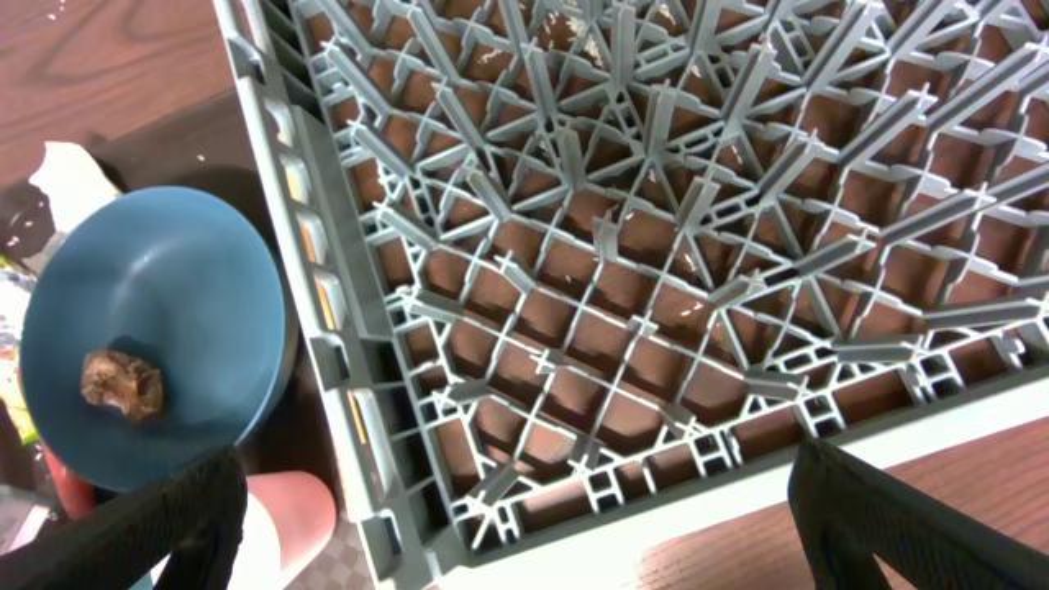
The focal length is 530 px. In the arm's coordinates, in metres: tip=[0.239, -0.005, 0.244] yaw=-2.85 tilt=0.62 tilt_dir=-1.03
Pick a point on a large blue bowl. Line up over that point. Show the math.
Large blue bowl: at (158, 287)
Spot straight below the gripper: (590, 413)
Error right in the image ≈ -0.325 m
Error up in the image ≈ 0.088 m
Image right, in the arm's axes = (cos(yaw), sin(yaw)) = (cos(-2.85), sin(-2.85)) = (-0.958, -0.287)
Image up, in the arm's axes = (-sin(yaw), cos(yaw)) = (0.287, -0.958)
Move = error right × image right + error up × image up = -0.325 × (-0.958, -0.287) + 0.088 × (0.287, -0.958) = (0.337, 0.009) m
Goal = tip + move = (0.239, -0.005) + (0.337, 0.009) = (0.576, 0.004) m
Distance to move = √(0.337² + 0.009²) = 0.337 m
Lined up to begin with (within 0.02 m)? 0.337 ≥ 0.02, so no
